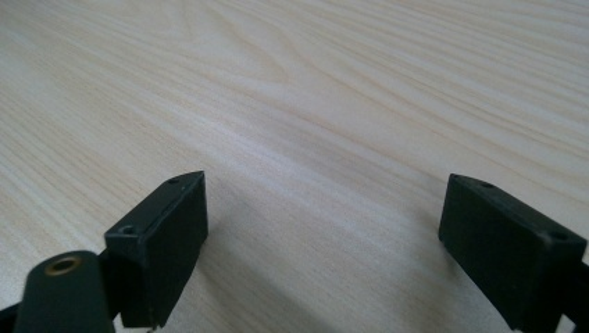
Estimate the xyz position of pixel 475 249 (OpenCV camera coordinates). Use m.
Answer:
(0.045, 0.020, 0.074)

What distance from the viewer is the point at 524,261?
61 millimetres

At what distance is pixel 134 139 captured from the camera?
122mm

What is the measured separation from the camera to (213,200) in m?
0.109

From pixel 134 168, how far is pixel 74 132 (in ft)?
0.112

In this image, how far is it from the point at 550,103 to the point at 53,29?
0.796 ft

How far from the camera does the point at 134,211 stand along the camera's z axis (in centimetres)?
6.5

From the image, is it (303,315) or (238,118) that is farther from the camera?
(238,118)

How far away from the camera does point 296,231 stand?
0.340 feet

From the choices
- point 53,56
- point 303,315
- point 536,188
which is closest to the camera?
point 303,315

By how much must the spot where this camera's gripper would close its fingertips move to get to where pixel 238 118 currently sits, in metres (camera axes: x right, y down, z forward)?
(-0.032, -0.027, 0.015)

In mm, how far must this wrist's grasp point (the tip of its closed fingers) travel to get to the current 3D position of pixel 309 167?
8

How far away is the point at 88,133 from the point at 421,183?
13.4cm

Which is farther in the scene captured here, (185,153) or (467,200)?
(185,153)

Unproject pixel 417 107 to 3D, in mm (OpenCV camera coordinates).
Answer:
(53, -25, 130)

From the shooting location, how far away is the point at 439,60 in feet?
0.474

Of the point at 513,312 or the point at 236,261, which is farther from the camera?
the point at 236,261

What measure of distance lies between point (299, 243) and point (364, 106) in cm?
6.6

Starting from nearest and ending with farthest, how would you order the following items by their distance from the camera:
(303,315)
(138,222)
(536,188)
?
(138,222) → (303,315) → (536,188)

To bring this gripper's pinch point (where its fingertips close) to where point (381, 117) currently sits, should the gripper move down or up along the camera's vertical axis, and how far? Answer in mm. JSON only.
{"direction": "up", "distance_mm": 27}

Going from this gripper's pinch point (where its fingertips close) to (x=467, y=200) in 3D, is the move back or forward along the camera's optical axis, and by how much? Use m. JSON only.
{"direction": "back", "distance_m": 0.036}

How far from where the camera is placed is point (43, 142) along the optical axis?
122mm

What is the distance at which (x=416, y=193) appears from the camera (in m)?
0.111

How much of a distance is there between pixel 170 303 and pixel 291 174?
0.198ft

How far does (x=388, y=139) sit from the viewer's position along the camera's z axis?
0.401ft

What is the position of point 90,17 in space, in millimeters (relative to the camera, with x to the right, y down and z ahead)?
(-109, -80, 161)

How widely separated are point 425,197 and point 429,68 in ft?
0.222
